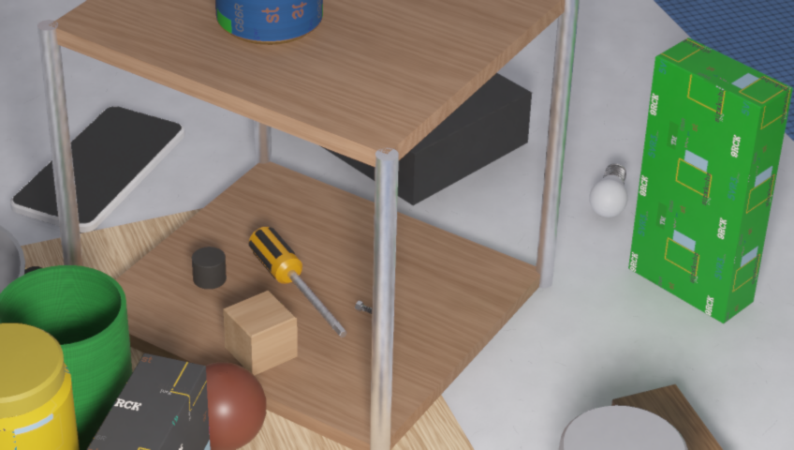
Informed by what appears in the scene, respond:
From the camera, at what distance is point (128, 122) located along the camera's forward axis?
1450 millimetres

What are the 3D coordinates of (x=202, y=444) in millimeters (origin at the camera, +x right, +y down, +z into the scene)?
(-118, 133, 1101)

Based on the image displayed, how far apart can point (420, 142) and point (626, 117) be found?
0.211m

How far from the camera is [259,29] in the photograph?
109.4 cm

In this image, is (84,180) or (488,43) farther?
(84,180)

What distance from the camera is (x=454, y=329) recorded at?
124.7 cm

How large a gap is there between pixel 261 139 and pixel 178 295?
0.170m

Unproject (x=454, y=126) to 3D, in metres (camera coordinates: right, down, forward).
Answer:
(0.044, -0.075, 1.383)

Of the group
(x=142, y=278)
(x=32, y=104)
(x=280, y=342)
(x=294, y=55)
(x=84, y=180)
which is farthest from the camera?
(x=32, y=104)

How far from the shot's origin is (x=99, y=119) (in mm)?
1452

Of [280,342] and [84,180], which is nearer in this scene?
[280,342]

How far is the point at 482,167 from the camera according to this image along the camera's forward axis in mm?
1424

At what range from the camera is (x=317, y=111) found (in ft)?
3.440

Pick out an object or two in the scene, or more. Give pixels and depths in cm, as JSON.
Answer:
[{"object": "bulb", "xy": [610, 192], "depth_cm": 135.9}, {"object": "phone", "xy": [102, 166], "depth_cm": 140.1}]

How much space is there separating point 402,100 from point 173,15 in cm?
16.9

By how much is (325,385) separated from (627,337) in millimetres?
220

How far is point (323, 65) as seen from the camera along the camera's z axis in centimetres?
108.8

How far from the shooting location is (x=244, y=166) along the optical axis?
4.657 feet
